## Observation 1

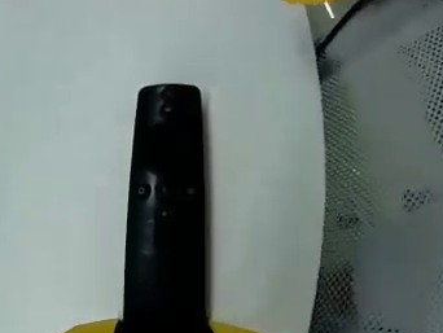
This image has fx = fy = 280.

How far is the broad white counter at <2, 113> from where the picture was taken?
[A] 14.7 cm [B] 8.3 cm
[A]
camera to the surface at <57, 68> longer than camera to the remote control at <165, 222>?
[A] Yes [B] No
[A]
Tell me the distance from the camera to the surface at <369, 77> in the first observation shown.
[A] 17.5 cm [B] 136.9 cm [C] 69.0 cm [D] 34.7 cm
[A]
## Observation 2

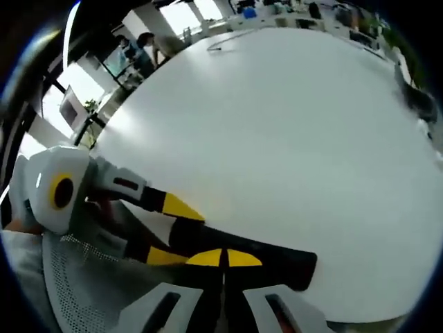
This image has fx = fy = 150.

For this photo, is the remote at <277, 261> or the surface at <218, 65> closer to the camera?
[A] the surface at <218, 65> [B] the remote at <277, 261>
[B]
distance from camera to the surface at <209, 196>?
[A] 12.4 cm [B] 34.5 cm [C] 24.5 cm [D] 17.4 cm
[D]
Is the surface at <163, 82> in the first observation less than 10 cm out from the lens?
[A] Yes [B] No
[B]
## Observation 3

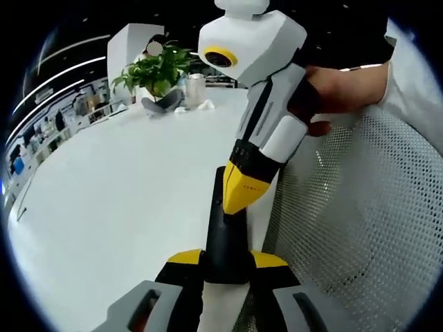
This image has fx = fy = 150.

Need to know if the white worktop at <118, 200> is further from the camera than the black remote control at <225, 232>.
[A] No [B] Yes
[B]
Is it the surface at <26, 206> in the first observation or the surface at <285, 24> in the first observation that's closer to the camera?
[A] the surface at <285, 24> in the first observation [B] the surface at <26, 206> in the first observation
[B]
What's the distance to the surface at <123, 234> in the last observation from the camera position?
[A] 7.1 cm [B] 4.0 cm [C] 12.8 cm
[C]
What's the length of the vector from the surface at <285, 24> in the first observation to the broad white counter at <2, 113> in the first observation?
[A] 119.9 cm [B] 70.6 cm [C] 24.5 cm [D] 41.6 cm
[C]
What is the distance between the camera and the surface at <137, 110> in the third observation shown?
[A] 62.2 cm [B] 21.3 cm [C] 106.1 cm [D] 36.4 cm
[A]
